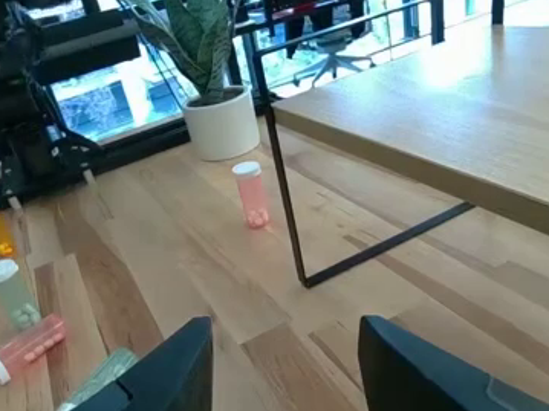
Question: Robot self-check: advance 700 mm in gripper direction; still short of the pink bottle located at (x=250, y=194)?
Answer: No.

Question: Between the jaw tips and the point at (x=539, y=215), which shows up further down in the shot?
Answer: The jaw tips.

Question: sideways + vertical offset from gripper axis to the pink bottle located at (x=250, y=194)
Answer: Left 9 mm and down 60 mm.

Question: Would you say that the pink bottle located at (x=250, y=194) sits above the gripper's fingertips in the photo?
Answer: Yes.

